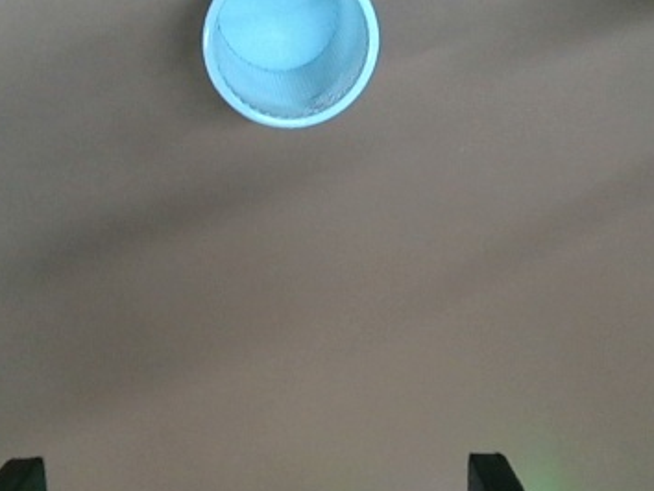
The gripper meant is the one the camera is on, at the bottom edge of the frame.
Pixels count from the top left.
(1) How far forward along the gripper's axis does the blue cup located at (292,30) sit relative to the gripper's fingertips?
Solution: Something like 30 cm.
(2) From the camera's perspective on the wrist, up or down to point at the blue cup located at (292,30)?
Solution: Up, in the image.
